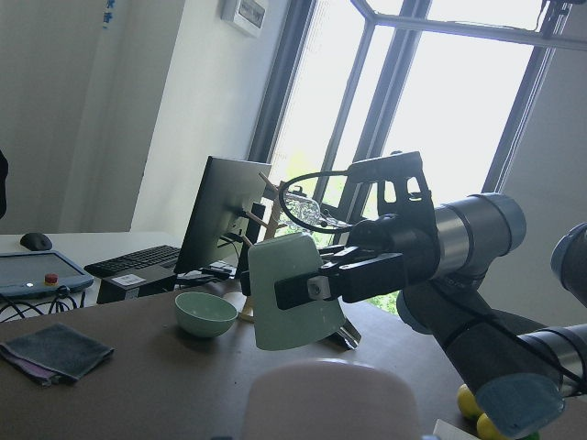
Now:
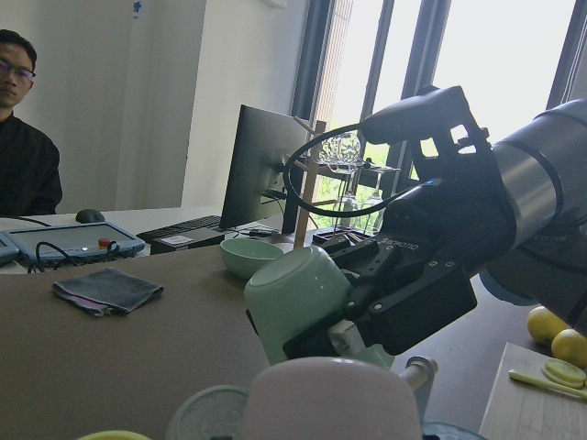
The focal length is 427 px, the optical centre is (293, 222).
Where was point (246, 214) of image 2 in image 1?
[202, 258]
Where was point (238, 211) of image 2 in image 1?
[195, 254]
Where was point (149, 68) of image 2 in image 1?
[112, 80]
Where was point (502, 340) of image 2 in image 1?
[435, 413]
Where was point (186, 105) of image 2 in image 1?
[148, 124]
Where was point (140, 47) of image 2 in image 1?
[106, 59]
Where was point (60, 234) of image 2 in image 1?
[3, 264]
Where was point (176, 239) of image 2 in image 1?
[127, 279]
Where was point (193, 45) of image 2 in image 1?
[161, 65]
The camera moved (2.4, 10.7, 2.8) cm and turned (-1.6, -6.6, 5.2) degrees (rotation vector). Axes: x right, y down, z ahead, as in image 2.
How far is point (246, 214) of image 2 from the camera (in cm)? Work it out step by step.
In image 1: (202, 258)
Lens distortion: small
Corrected for the turn = (202, 258) rotated by (1.6, 6.6, -5.2) degrees = (255, 251)
Shift in y = 251 − 214 = 37 px
Pixels from centre = 251 − 222 = 29 px
Depth = (focal length × move down − pixels from centre × move ahead) ÷ shift = (427 × 10.7 − 29 × 2.8) ÷ 37 = (4568.9 − 81.2) ÷ 37 = 4487.7 ÷ 37 = 121.3 cm
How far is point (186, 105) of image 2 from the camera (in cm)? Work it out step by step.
In image 1: (148, 124)
Lens distortion: small
Corrected for the turn = (148, 124) rotated by (1.6, 6.6, -5.2) degrees = (192, 126)
Shift in y = 126 − 105 = 21 px
Pixels from centre = 126 − 222 = -96 px
Depth = (focal length × move down − pixels from centre × move ahead) ÷ shift = (427 × 10.7 − (-96) × 2.8) ÷ 21 = (4568.9 − (-268.8)) ÷ 21 = 4837.7 ÷ 21 = 230.4 cm
